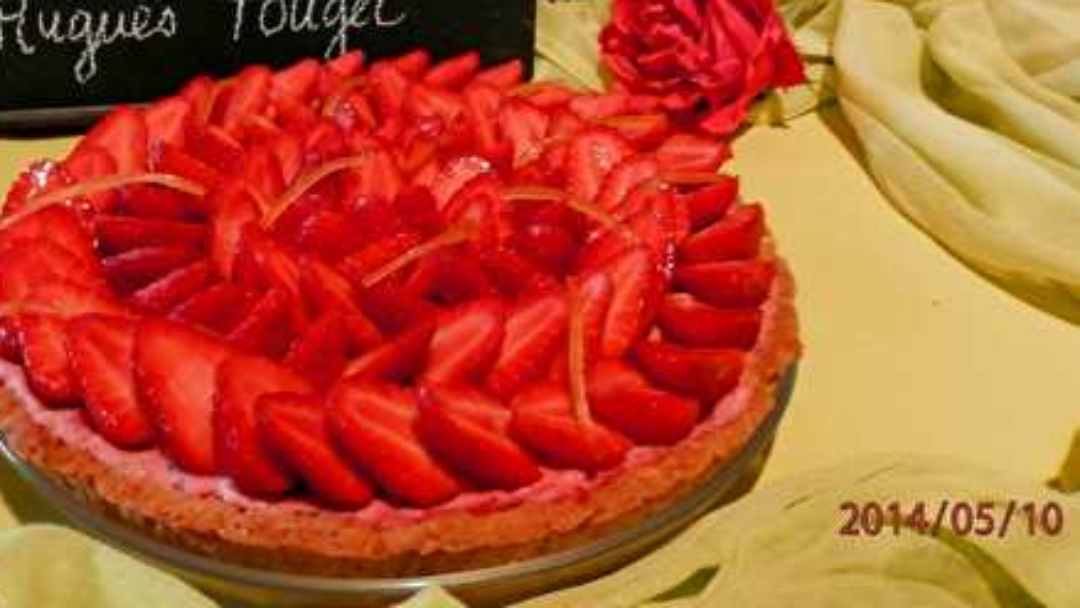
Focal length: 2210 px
**How long would the sliced strawberry @ x=178, y=390 be if I held it up to a ruler? Use inches. Tell me briefly.**
close to 1.8 inches

**Figure out whether the red rose or the strawberry tart is nearer the camera. Tell me briefly.**
The strawberry tart.

**Say the depth of the sliced strawberry @ x=178, y=390. Use inches. Tell me briefly.**
About 25.6 inches.

